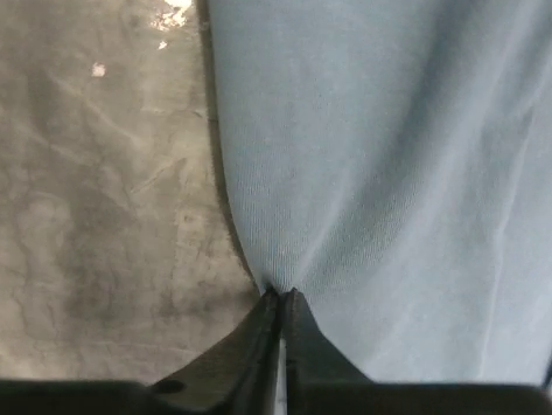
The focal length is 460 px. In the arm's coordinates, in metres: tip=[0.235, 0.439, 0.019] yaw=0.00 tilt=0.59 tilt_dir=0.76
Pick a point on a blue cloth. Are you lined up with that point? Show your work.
Blue cloth: pixel (444, 135)
Where the gripper would land: (278, 296)
Error right in the image: about 0.057 m
Error up in the image: about 0.048 m
Image right, in the arm's axes = (cos(yaw), sin(yaw)) = (cos(0.00), sin(0.00)) = (1.000, 0.000)
Image up, in the arm's axes = (-sin(yaw), cos(yaw)) = (0.000, 1.000)
Move = error right * image right + error up * image up = 0.057 * (1.000, 0.000) + 0.048 * (0.000, 1.000) = (0.057, 0.048) m
Target = tip + move = (0.235, 0.439) + (0.057, 0.048) = (0.292, 0.487) m
Distance to move = sqrt(0.057^2 + 0.048^2) = 0.075 m
Lined up (within 0.02 m)? 0.075 >= 0.02, so no
